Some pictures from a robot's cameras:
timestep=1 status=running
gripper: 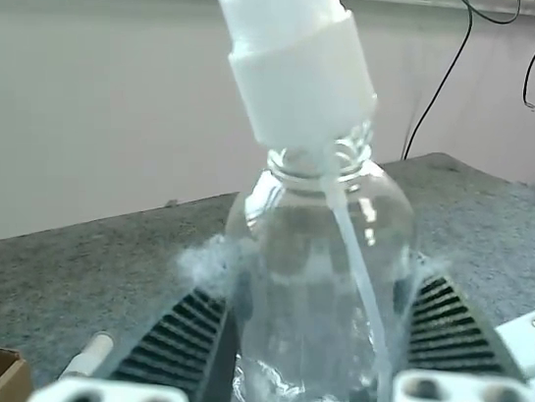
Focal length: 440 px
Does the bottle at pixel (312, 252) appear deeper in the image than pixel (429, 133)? nope
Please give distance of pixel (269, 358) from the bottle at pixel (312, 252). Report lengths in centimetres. 3.2
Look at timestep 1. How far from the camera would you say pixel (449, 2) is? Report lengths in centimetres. 66.1
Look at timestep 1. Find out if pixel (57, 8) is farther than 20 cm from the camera yep
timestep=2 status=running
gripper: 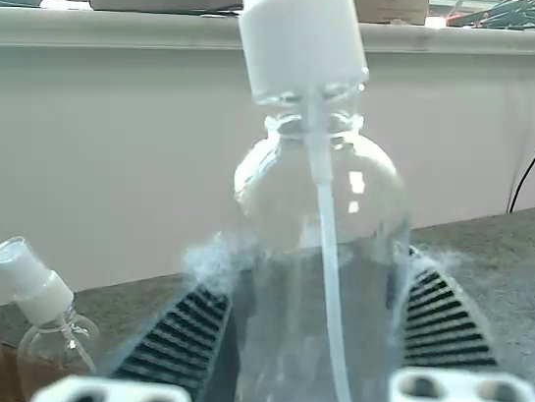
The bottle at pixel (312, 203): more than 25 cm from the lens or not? nope
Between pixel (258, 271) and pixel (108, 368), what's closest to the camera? pixel (108, 368)
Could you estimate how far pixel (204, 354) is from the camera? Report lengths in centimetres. 9.7
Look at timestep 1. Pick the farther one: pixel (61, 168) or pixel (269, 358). pixel (61, 168)
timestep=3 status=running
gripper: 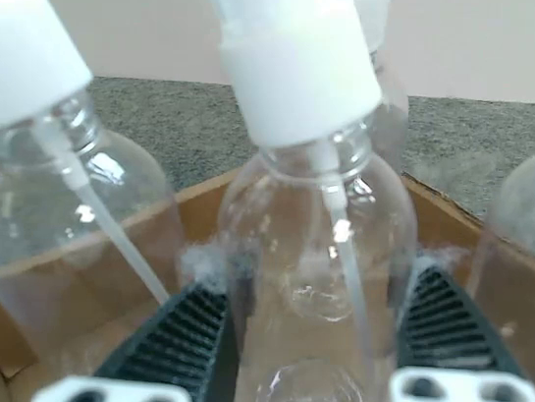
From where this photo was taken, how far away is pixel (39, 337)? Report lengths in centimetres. 9.7
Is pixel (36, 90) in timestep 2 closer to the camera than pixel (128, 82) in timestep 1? yep
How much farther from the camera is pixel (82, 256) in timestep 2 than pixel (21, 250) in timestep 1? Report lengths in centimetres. 6.2
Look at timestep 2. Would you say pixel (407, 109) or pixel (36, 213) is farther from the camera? pixel (407, 109)
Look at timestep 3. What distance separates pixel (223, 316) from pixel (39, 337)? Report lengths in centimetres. 3.9
